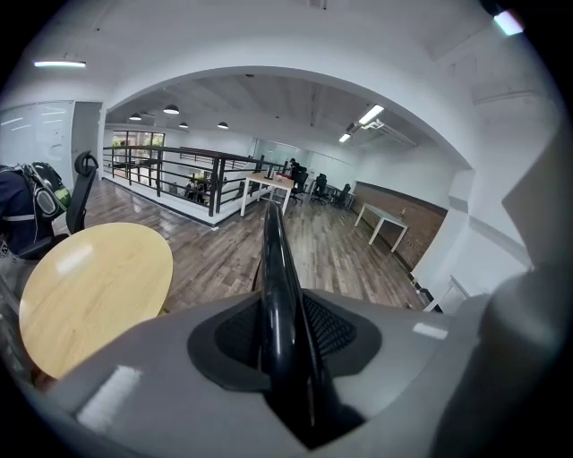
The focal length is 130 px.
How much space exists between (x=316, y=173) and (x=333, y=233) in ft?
11.61

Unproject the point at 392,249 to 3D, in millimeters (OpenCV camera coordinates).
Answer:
(2682, 583, 2731)

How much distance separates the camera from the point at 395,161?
3.22 m

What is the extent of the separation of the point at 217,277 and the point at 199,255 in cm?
36.8

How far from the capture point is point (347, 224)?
3.68 m

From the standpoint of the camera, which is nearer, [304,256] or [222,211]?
[304,256]

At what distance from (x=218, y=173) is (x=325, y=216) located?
3.05 m

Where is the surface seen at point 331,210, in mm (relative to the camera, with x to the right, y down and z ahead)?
(1774, -531, 4686)

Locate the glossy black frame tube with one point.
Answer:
[273, 268]

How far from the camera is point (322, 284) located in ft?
4.56

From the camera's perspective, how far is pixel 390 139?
11.434 ft

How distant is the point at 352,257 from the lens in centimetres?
210.2

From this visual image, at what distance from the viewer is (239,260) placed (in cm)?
140.3

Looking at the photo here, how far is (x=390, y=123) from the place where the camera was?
93.26 inches

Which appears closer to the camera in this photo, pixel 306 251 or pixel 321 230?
pixel 306 251

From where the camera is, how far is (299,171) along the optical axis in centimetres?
382.0

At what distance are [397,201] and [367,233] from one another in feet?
4.04

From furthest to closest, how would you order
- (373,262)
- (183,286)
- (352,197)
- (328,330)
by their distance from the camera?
(352,197) → (373,262) → (183,286) → (328,330)
